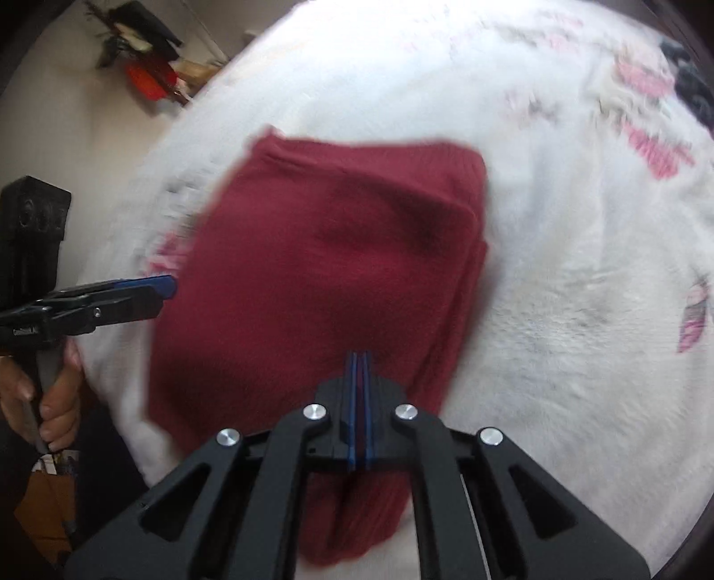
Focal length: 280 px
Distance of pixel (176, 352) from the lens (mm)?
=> about 161 mm
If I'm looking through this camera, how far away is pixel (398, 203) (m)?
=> about 0.160 m
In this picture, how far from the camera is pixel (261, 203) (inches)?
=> about 7.5 in
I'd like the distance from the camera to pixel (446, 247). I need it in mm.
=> about 146 mm
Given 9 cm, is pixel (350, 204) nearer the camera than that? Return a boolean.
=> false
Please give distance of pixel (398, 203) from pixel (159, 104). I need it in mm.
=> about 2629 mm
